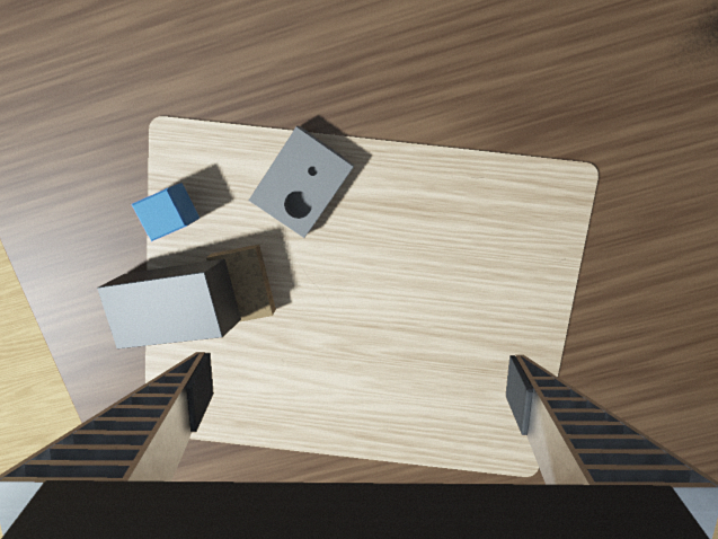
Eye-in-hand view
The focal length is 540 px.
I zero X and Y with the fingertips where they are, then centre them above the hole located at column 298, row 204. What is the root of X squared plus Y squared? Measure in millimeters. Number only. 55
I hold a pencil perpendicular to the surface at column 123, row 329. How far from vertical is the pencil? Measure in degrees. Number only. 11
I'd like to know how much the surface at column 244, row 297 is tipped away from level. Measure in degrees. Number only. 0
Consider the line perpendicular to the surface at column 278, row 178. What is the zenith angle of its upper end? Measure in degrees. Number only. 0
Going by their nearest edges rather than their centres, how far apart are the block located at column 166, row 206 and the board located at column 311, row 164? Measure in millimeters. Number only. 40
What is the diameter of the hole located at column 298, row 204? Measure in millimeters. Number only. 19
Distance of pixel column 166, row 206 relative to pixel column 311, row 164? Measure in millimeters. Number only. 100
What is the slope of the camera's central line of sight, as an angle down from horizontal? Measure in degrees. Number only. 73
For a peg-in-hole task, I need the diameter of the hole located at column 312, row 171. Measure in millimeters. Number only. 7
